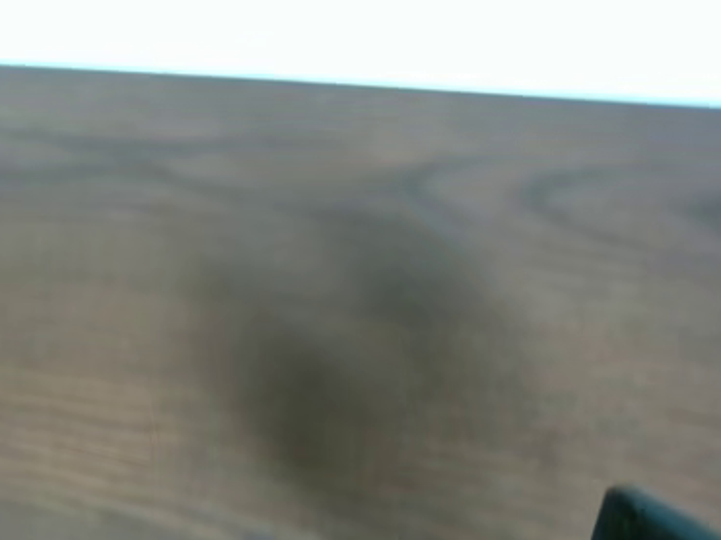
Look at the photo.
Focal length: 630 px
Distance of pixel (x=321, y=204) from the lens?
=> Somewhere near 44.8 cm.
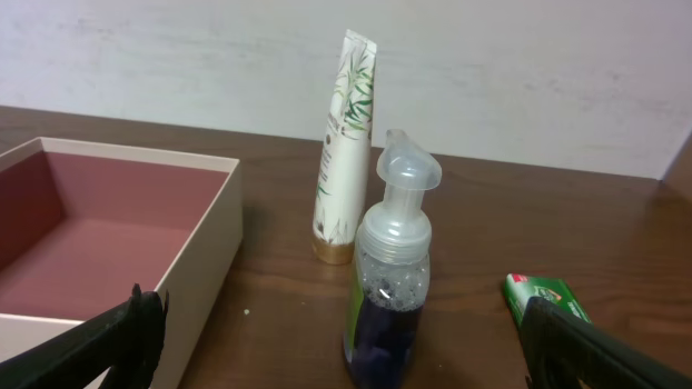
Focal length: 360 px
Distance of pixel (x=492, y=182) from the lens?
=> Somewhere near 55.5 cm.
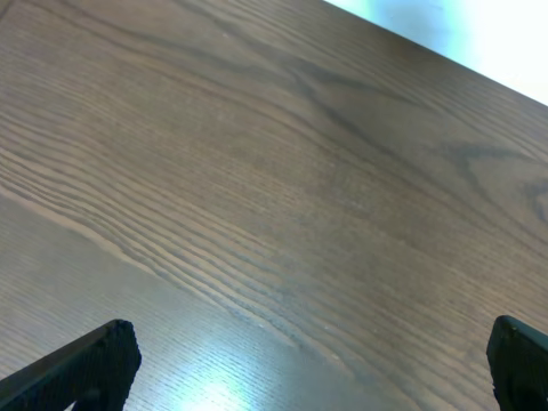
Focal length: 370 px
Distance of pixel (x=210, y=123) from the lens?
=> Somewhere near 41.1 cm.
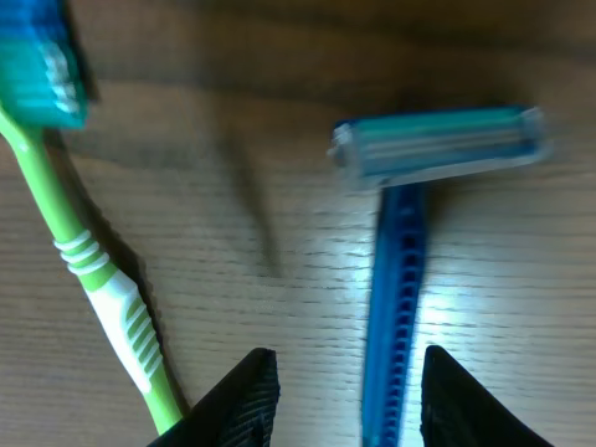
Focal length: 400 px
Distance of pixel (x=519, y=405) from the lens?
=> Somewhere near 11.7 cm.
